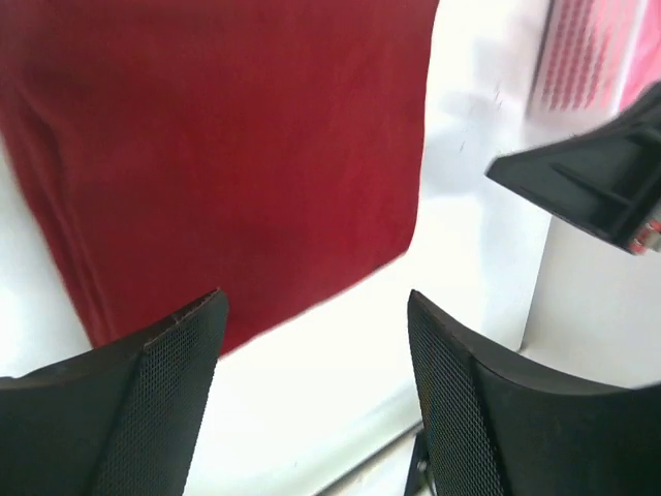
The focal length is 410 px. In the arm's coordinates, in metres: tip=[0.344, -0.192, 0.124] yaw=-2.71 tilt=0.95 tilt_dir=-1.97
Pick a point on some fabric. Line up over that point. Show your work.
Fabric: pixel (200, 145)
Where the gripper would land: (192, 245)
Gap right in the image ≈ 0.010 m
Gap up in the image ≈ 0.050 m
Image right, in the arm's axes = (cos(yaw), sin(yaw)) = (cos(-2.71), sin(-2.71)) = (-0.908, -0.418)
Image up, in the arm's axes = (-sin(yaw), cos(yaw)) = (0.418, -0.908)
Move = gap right · image right + gap up · image up = 0.010 · (-0.908, -0.418) + 0.050 · (0.418, -0.908) = (0.012, -0.050) m
Goal = tip + move = (0.344, -0.192) + (0.012, -0.050) = (0.356, -0.242) m
Distance to move = √(0.012² + (-0.050)²) = 0.051 m
Lined up before moving (within 0.02 m)? 0.051 ≥ 0.02, so no
